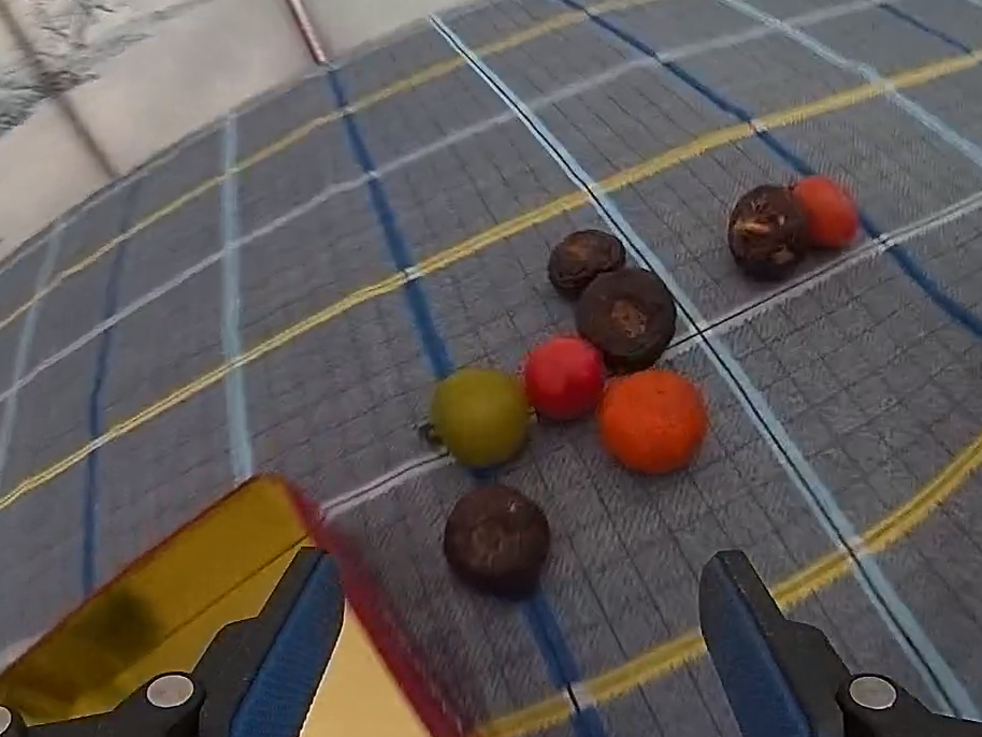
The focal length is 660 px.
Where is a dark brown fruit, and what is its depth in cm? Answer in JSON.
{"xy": [494, 532], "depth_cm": 21.2}
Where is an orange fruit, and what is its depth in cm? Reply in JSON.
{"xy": [650, 410], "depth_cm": 21.8}
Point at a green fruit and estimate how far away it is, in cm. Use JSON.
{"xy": [482, 410], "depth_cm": 23.4}
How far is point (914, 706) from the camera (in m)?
0.067
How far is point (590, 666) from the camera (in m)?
0.201
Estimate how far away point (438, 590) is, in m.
0.229
